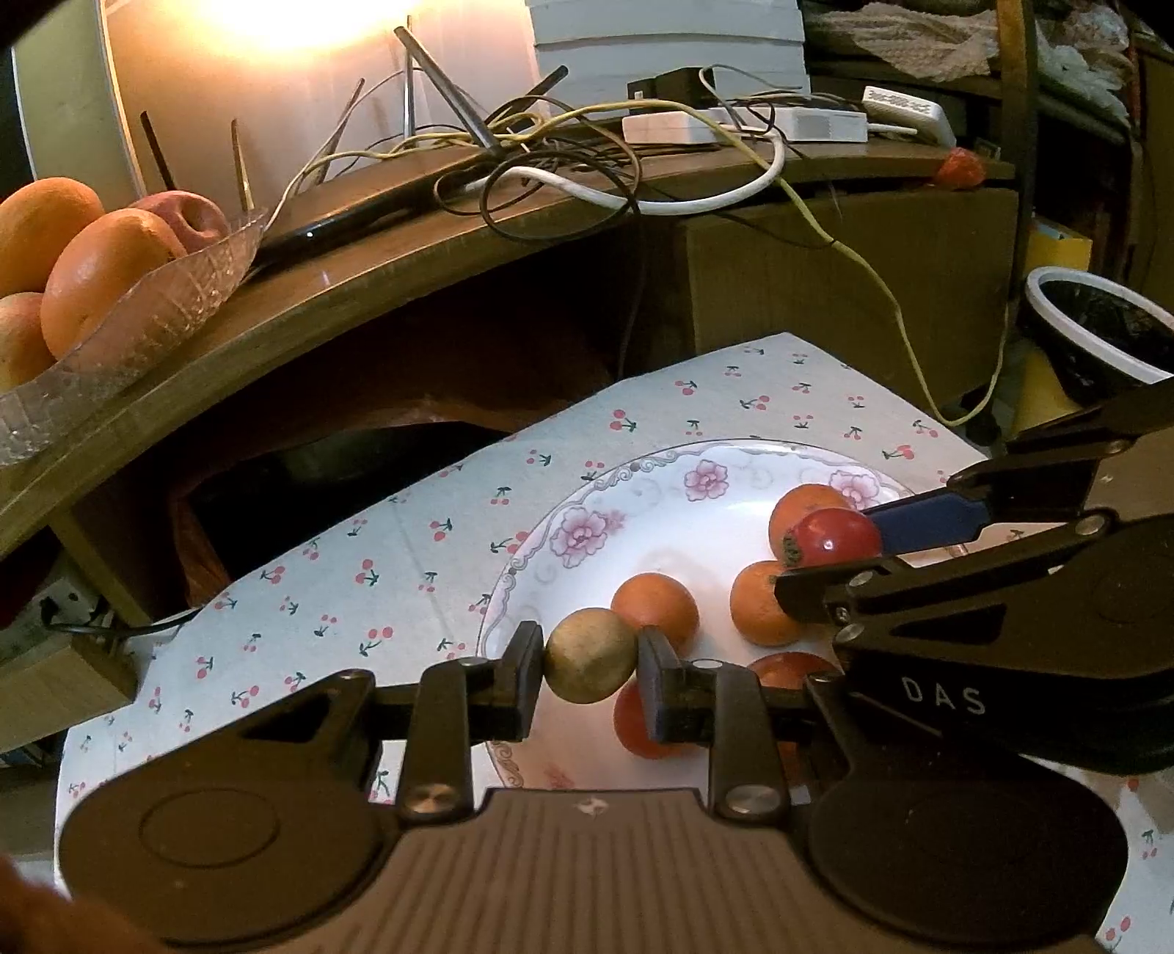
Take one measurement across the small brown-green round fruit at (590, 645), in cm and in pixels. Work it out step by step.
Actual size: about 2.6 cm
Edge pixels: (590, 608), (590, 702)
Apparent size = 702 - 608 = 94 px
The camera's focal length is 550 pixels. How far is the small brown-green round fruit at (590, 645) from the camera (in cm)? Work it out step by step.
Depth = focal length * actual size / apparent size = 550 * 2.6 / 94 = 15.2 cm
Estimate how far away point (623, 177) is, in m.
0.257
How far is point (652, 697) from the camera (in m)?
0.110
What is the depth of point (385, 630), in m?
0.232
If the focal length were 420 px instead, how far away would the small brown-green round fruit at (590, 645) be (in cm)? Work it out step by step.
Depth = focal length * actual size / apparent size = 420 * 2.6 / 94 = 11.6 cm
